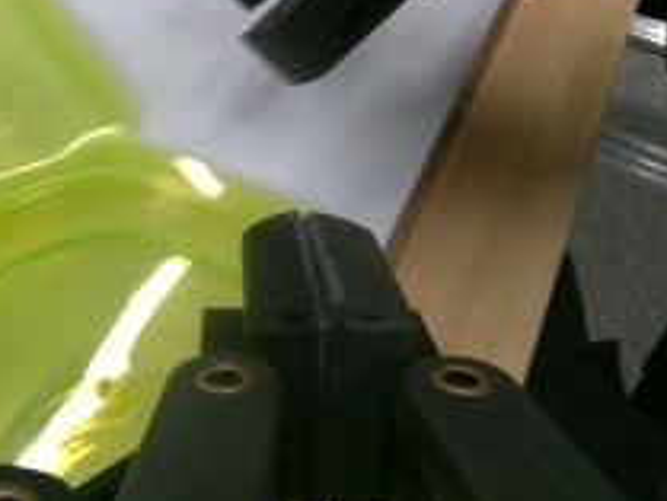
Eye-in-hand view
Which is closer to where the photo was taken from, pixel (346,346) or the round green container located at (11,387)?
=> The closer one is pixel (346,346).
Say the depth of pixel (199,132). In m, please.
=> Somewhere near 0.240 metres.
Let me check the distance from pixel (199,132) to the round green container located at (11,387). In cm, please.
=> Around 11.1 centimetres, point to point.
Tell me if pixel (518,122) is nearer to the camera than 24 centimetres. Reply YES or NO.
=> NO
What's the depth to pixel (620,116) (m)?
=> The camera is 1.319 metres from pixel (620,116).
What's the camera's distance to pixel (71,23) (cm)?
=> It's about 26.1 centimetres away.
